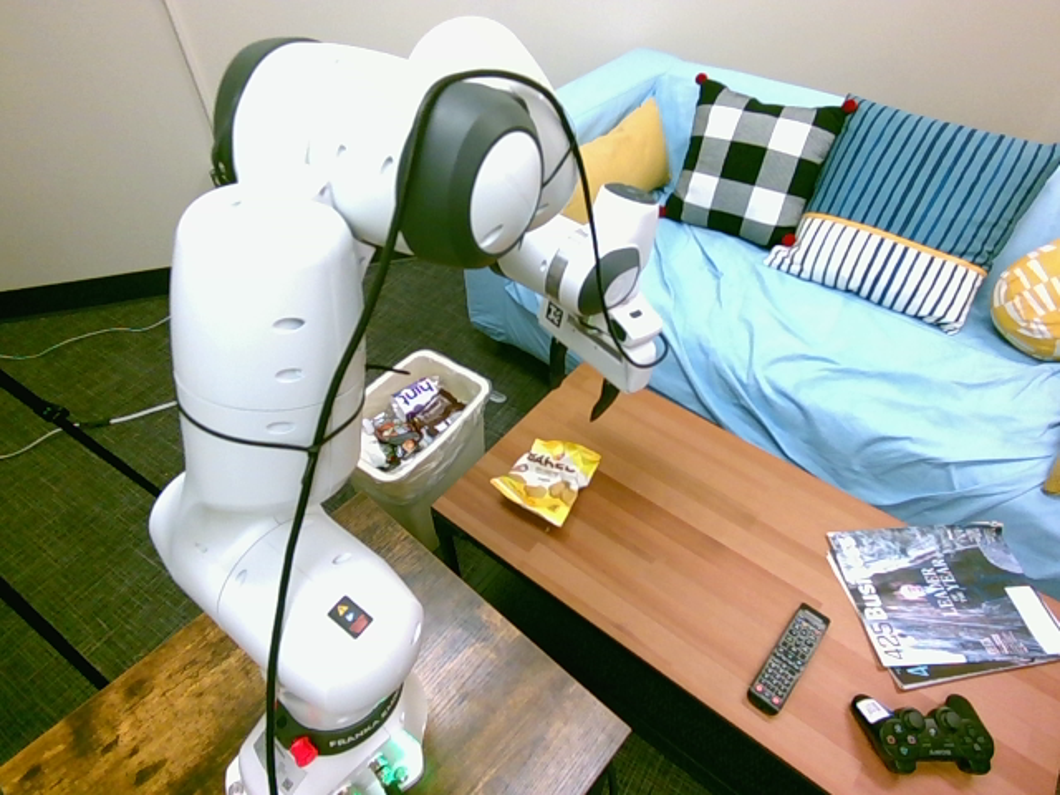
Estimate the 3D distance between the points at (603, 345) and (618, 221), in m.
0.195
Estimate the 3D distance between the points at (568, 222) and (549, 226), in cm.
2.5
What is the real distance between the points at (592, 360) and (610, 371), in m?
0.036
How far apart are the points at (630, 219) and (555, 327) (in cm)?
24.0
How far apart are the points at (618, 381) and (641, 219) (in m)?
0.228
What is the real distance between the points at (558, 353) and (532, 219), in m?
0.447
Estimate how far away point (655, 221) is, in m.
0.777
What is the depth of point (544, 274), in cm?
74.1
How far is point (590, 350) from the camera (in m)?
0.907
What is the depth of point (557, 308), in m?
0.936
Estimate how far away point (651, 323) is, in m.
0.841
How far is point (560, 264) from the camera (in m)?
0.726
